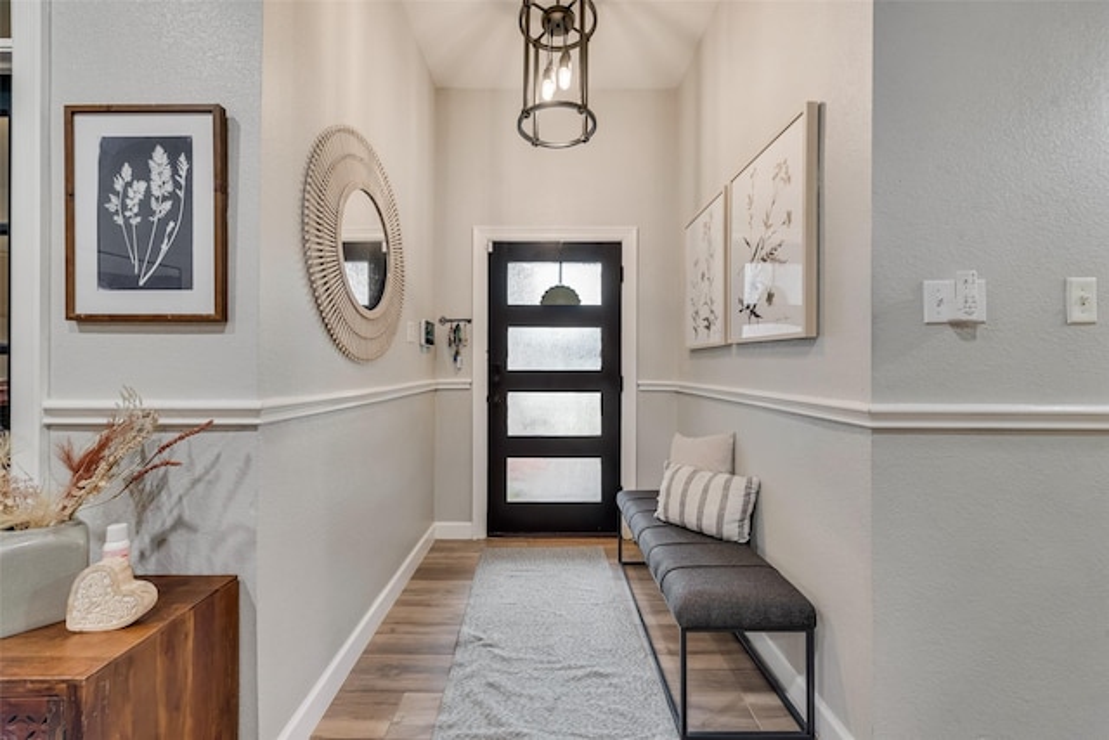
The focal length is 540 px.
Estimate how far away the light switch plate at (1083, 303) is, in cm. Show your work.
Edge pixels: (1081, 276), (1081, 325)
Physical span: about 12.8 cm
Span in pixels = 325 - 276 = 49 px
Depth = focal length * physical span / span in pixels = 540 * 12.8 / 49 = 141.1 cm
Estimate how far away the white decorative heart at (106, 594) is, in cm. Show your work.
Edge pixels: (68, 598), (158, 598)
Physical span: about 19.3 cm
Span in pixels = 158 - 68 = 90 px
Depth = focal length * physical span / span in pixels = 540 * 19.3 / 90 = 115.8 cm
